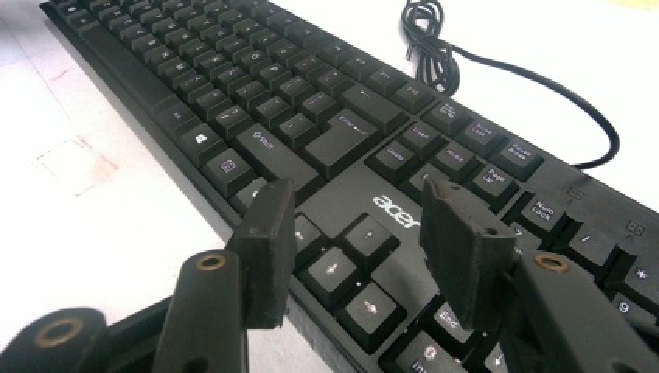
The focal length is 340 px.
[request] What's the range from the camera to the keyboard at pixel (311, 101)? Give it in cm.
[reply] That's 17.4 centimeters.
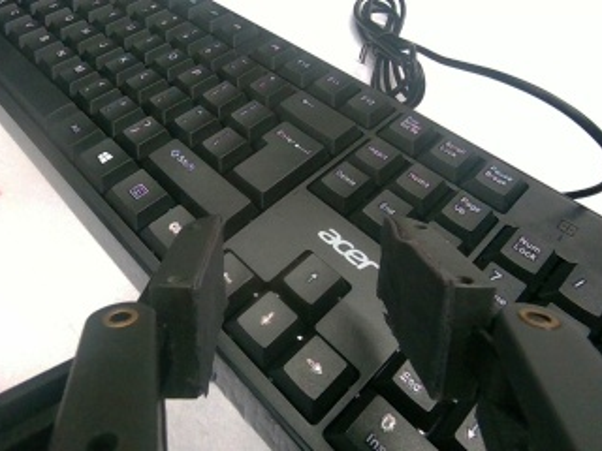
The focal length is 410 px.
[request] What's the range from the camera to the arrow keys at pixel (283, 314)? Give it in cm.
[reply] That's 12.0 centimeters.
